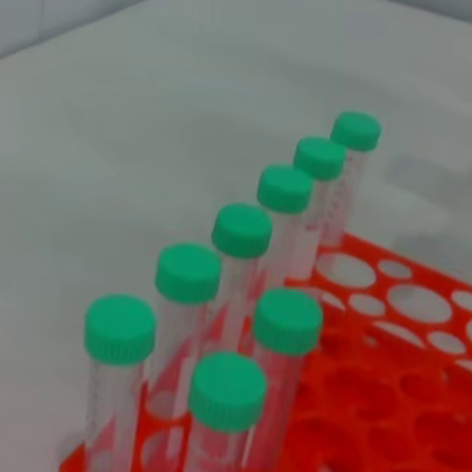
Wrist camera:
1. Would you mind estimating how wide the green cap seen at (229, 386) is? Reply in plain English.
0.8 inches
